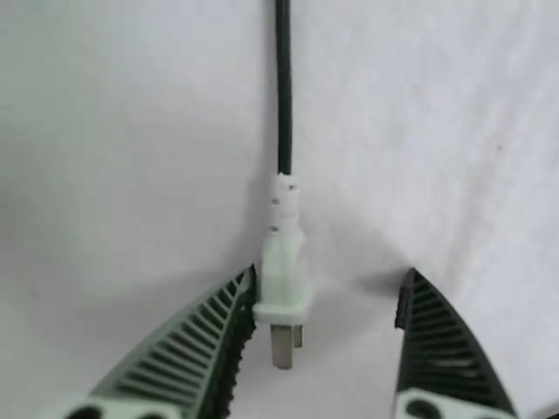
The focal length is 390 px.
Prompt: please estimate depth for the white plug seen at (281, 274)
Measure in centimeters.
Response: 11.4 centimeters.

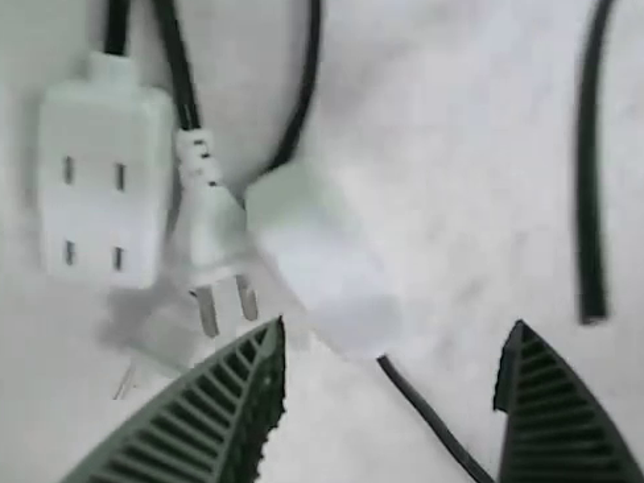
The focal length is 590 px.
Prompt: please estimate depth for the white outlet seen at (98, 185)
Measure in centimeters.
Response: 14.7 centimeters.

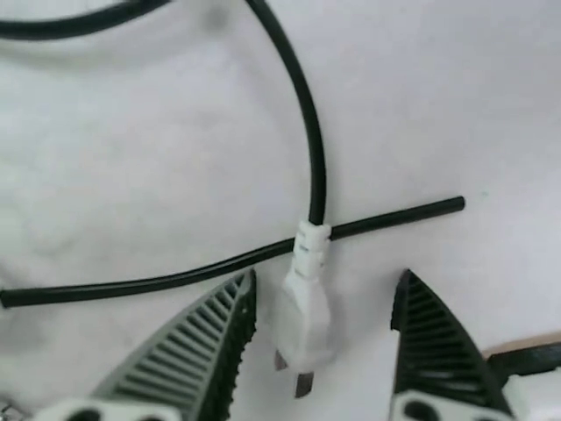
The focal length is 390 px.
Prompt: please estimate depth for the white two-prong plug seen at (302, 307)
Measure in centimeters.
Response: 11.9 centimeters.

